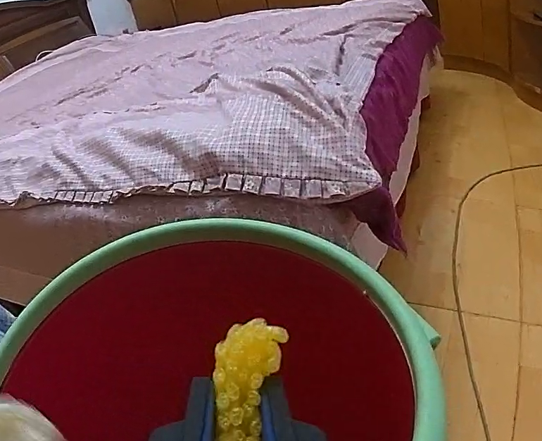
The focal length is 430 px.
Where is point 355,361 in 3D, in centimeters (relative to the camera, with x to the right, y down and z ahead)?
(4.8, 7.7, 22.8)

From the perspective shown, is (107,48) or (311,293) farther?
(107,48)

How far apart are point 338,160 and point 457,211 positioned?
85.2 cm

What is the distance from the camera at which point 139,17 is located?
123.49 inches

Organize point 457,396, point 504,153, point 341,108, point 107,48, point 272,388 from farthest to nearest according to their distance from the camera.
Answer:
1. point 107,48
2. point 504,153
3. point 457,396
4. point 341,108
5. point 272,388

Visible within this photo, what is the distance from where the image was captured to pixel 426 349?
0.159 metres

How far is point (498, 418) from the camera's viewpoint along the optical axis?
2.171 feet

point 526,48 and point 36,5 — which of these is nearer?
point 526,48

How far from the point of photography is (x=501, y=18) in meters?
1.984

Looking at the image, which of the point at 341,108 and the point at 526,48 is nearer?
the point at 341,108

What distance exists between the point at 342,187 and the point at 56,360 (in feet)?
1.213

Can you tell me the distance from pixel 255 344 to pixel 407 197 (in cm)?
129.0

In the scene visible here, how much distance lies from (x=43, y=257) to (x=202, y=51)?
80.2cm

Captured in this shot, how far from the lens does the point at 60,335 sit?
239 mm

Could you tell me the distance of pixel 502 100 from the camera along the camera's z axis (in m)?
1.929

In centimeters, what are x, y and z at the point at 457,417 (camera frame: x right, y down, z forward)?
(35.6, 34.9, 68.8)

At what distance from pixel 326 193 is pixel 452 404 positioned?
508mm

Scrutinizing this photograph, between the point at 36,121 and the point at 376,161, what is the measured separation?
3.476ft

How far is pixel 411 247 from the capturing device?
44.00 inches

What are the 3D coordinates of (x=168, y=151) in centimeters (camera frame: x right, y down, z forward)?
(-14.8, -10.3, 61.7)

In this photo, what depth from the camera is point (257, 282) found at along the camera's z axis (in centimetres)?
26.1

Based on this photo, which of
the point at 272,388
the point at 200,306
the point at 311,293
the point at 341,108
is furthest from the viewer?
the point at 341,108

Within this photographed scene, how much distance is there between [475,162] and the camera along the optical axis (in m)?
1.452
